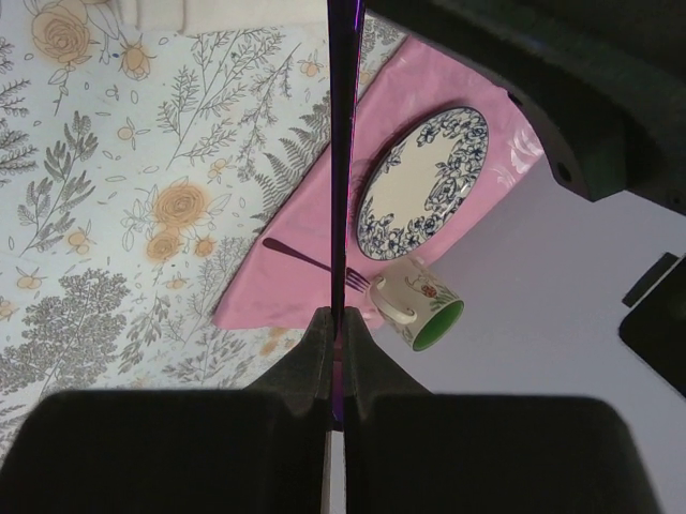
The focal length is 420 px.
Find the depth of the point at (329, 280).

547mm

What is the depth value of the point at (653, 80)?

74mm

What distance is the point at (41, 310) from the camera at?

325mm

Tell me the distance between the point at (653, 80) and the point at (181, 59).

272mm

